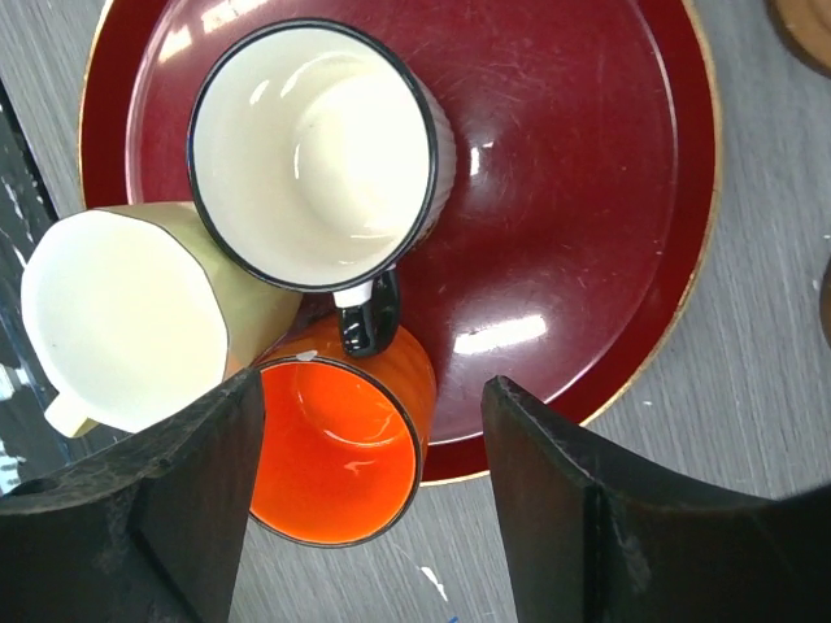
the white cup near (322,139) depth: 186 mm
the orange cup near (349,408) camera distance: 303 mm
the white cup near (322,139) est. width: 89 mm
